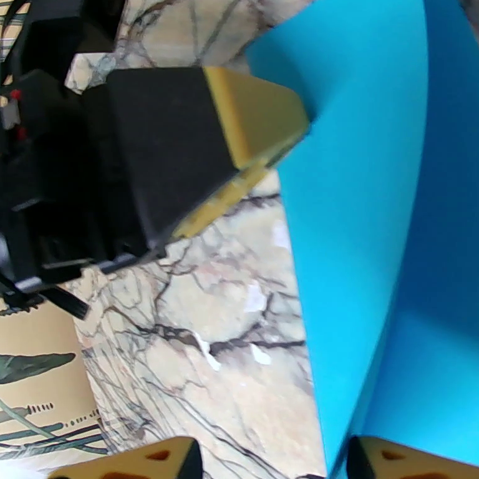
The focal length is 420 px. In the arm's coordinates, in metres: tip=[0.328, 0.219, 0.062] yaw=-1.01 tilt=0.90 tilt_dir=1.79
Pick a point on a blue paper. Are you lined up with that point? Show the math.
Blue paper: pixel (430, 272)
Spot straight below the gripper: (420, 344)
Gap right in the image ≈ 0.000 m
Gap up in the image ≈ 0.025 m
Image right, in the arm's axes = (cos(yaw), sin(yaw)) = (cos(-1.01), sin(-1.01)) = (0.532, -0.847)
Image up, in the arm's axes = (-sin(yaw), cos(yaw)) = (0.847, 0.532)
Move = gap right * image right + gap up * image up = 0.000 * (0.532, -0.847) + 0.025 * (0.847, 0.532) = (0.021, 0.013) m
New position = tip + move = (0.328, 0.219) + (0.021, 0.013) = (0.349, 0.232) m
Distance to move = sqrt(0.021^2 + 0.013^2) = 0.025 m
Lined up (within 0.02 m)? 0.025 >= 0.02, so no
